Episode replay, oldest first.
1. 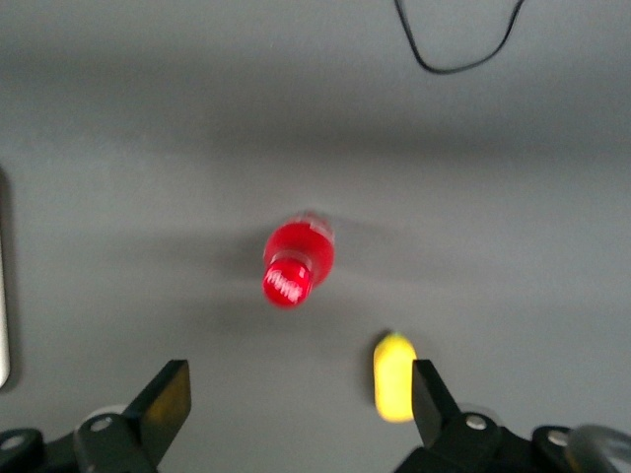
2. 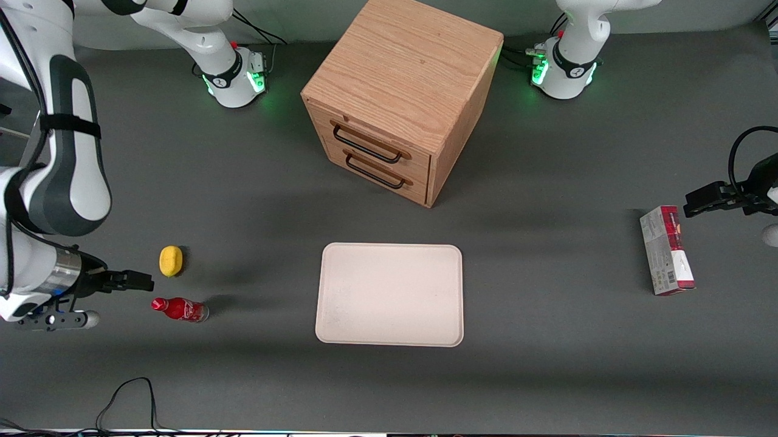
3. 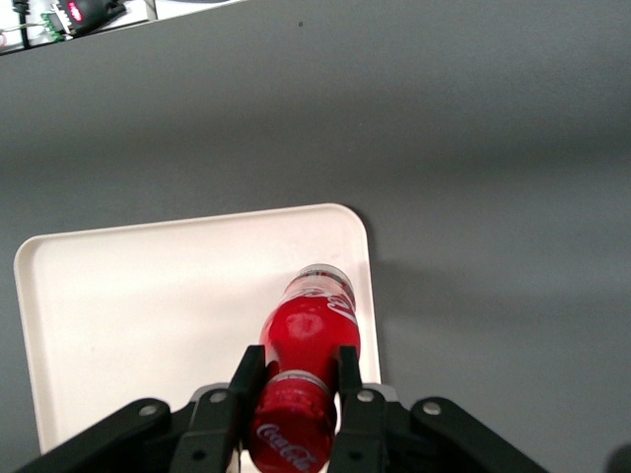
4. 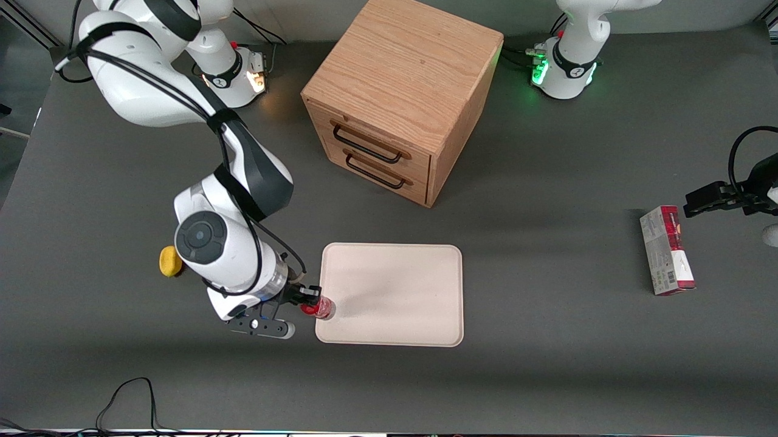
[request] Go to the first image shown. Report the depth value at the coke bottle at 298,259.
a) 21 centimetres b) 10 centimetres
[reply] a
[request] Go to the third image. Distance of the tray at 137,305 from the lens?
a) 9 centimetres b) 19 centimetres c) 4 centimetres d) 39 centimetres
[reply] d
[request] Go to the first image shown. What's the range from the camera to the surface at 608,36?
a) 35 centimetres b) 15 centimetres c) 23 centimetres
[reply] a
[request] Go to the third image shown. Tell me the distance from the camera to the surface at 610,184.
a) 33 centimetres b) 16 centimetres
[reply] a
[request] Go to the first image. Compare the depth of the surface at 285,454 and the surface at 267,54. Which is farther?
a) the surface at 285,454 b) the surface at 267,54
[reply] a
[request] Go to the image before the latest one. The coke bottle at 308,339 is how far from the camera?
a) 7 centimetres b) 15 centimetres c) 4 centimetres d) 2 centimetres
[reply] b
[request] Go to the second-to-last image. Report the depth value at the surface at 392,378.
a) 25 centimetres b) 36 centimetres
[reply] b
